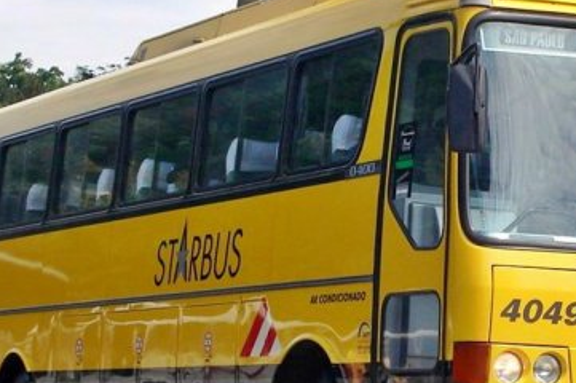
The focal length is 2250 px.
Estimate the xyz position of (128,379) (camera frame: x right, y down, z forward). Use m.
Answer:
(-1.34, 1.57, 18.89)

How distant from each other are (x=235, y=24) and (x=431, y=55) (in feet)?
14.5

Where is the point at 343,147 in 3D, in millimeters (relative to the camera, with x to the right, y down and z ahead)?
(382, -301, 15390)

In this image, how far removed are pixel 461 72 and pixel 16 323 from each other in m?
8.93

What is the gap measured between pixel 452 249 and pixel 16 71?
184 ft

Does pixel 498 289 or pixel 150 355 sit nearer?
pixel 498 289

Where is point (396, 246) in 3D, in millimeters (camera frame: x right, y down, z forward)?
(699, 355, 14464)

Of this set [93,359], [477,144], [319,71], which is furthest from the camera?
[93,359]

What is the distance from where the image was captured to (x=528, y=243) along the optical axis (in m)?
13.8

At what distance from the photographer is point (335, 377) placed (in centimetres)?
1511

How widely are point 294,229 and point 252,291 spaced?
2.83 feet

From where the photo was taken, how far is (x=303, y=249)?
1579cm

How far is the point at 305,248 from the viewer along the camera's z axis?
15.8 metres

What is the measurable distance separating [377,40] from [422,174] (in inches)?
49.9

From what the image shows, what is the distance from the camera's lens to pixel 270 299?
1628 centimetres

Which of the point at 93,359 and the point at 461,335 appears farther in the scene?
the point at 93,359

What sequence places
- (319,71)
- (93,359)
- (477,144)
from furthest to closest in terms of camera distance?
(93,359) > (319,71) > (477,144)

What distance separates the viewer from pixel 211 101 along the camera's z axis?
18.0 metres

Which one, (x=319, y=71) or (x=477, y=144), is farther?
(x=319, y=71)

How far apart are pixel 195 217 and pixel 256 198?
1166 millimetres

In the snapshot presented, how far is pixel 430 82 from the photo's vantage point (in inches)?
571

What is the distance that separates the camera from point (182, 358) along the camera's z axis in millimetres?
17813

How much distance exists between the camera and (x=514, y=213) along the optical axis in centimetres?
1390
